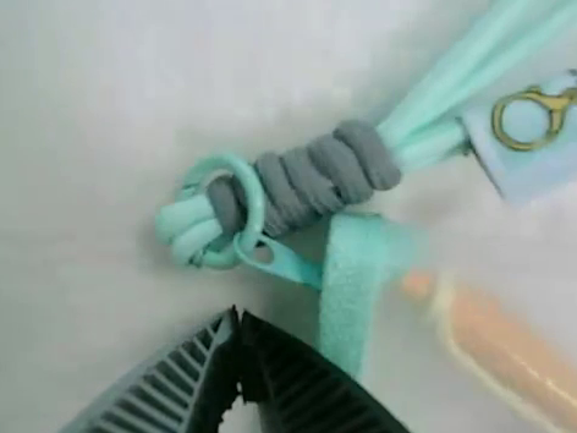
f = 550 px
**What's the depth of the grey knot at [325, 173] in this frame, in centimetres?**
Roughly 13.6 centimetres.

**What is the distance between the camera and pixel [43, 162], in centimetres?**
Roughly 14.6 centimetres.

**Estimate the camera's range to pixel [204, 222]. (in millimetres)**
Roughly 139 millimetres.

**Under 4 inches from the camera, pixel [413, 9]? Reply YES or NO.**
NO.

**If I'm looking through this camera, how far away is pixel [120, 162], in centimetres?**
Roughly 14.5 centimetres.

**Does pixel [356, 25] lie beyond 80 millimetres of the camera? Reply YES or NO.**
YES.

